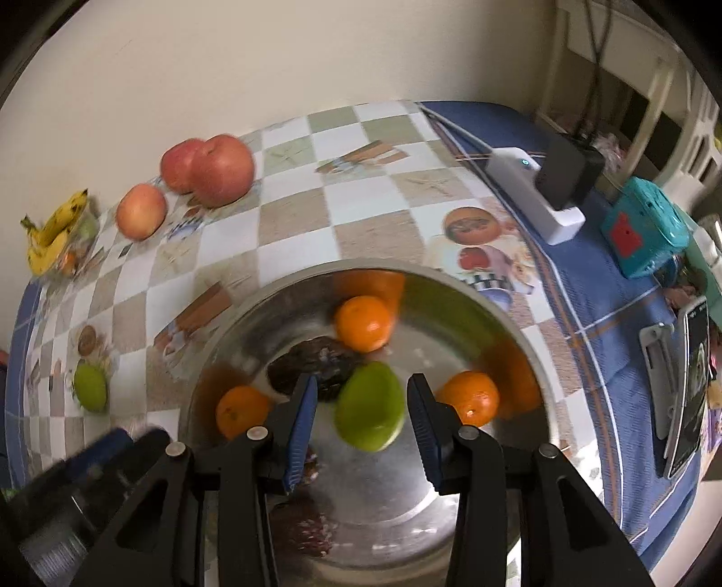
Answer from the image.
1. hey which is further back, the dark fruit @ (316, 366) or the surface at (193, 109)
The surface at (193, 109).
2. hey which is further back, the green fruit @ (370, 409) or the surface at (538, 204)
The surface at (538, 204).
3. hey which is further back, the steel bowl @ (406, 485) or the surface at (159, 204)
The surface at (159, 204).
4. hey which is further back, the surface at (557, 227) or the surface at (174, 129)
The surface at (174, 129).
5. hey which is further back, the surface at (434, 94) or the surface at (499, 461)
The surface at (434, 94).
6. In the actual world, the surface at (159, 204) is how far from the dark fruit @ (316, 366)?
289 millimetres.
